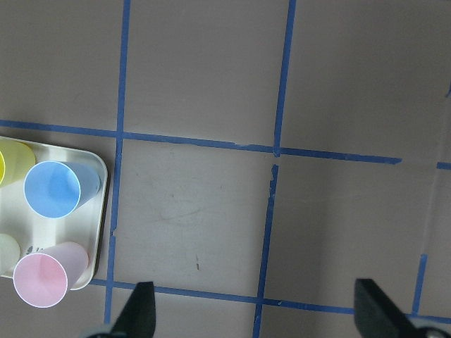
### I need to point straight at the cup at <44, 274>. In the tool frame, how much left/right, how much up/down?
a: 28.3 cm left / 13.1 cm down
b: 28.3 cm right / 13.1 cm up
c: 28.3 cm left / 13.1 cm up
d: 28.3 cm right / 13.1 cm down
a

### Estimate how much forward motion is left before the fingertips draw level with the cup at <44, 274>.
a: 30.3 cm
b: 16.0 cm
a

